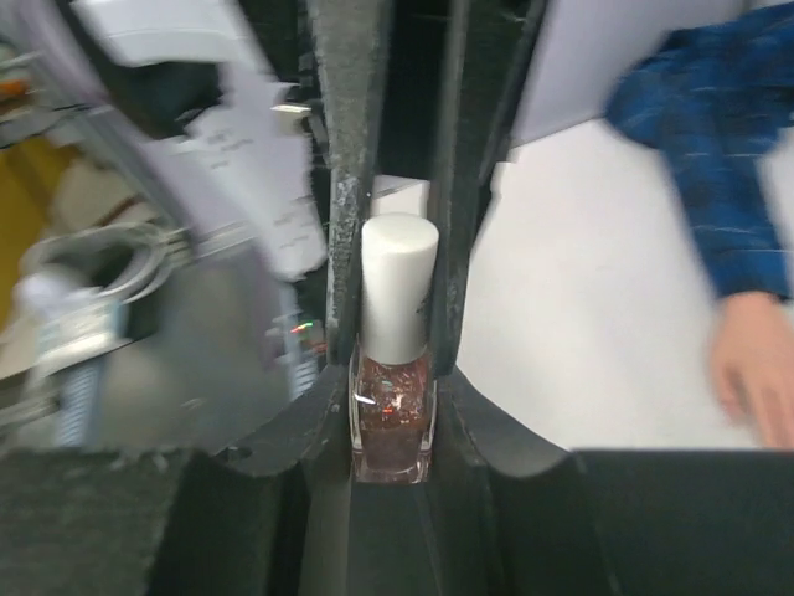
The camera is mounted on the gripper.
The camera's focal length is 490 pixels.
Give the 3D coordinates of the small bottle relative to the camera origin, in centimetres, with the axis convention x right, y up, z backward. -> (-0.2, -1.9, -11.1)
